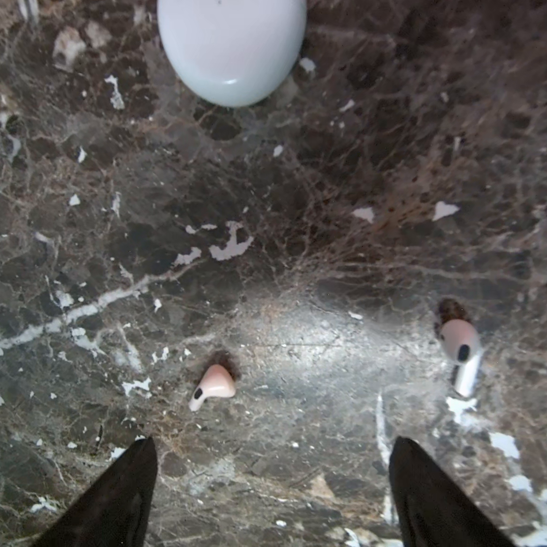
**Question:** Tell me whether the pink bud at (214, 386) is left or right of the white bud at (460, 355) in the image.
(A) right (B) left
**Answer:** B

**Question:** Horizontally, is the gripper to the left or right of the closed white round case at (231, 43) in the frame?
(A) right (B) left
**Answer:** A

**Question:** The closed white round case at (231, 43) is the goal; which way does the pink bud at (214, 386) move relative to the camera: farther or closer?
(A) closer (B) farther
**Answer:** A

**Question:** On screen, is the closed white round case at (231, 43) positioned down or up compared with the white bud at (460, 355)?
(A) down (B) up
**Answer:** B

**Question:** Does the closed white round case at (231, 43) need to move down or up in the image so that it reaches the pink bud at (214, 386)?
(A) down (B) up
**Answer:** A

